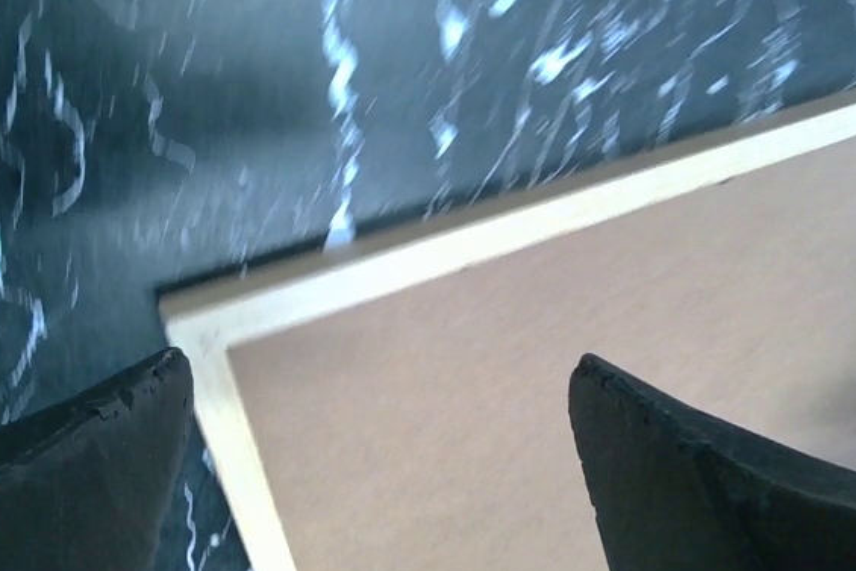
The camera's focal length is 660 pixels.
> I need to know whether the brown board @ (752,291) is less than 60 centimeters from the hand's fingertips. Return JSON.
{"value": true}
